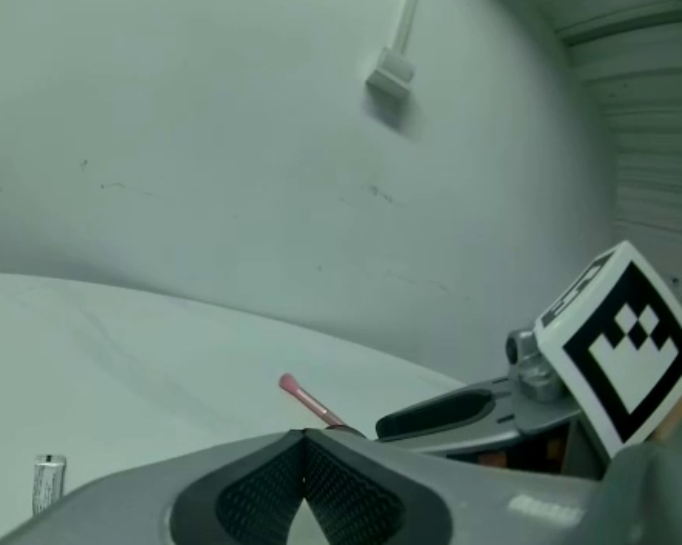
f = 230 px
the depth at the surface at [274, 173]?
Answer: approximately 41.9 cm
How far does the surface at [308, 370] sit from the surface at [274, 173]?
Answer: approximately 35.3 cm
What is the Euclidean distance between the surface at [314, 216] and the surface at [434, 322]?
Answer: approximately 42.2 cm
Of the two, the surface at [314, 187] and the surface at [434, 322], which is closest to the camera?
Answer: the surface at [314, 187]
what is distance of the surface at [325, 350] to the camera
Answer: approximately 39.0 cm
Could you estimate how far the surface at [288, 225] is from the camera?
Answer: approximately 44.1 cm
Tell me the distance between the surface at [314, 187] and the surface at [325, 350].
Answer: approximately 30.9 cm
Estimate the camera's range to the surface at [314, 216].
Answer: approximately 45.7 cm
